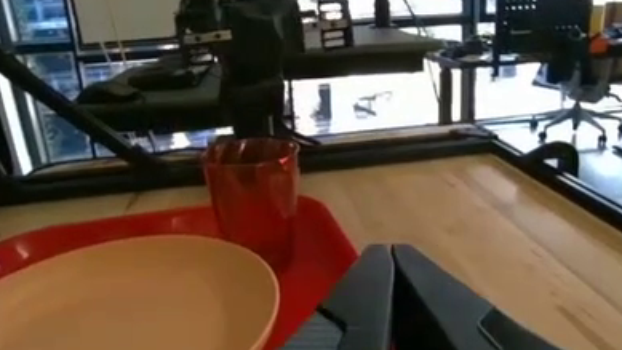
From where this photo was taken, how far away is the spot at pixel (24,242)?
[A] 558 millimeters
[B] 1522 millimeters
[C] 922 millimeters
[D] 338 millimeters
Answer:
A
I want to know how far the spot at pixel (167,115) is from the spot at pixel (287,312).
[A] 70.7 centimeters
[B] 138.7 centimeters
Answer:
A
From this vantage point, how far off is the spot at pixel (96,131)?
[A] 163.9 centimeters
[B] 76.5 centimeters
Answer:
B
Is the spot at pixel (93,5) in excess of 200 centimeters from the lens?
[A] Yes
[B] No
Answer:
A
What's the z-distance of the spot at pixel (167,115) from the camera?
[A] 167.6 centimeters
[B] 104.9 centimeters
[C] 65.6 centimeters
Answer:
B
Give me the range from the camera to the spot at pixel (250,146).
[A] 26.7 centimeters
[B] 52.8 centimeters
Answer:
B
